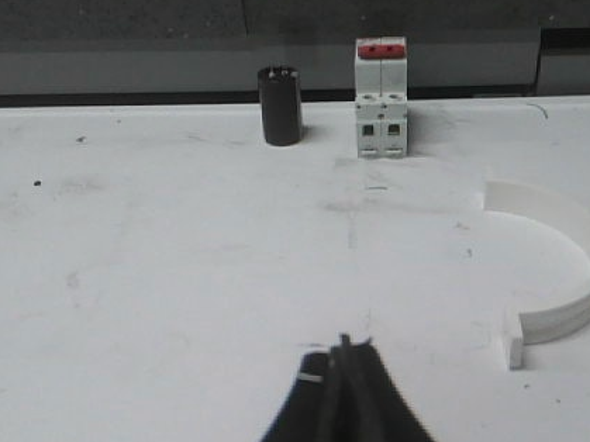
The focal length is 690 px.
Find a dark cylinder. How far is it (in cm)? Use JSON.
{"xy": [276, 82], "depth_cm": 48.9}
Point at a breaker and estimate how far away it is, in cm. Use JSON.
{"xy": [380, 59], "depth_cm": 46.7}
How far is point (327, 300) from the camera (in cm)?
36.8
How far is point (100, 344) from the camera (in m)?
0.348
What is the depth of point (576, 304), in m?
0.337
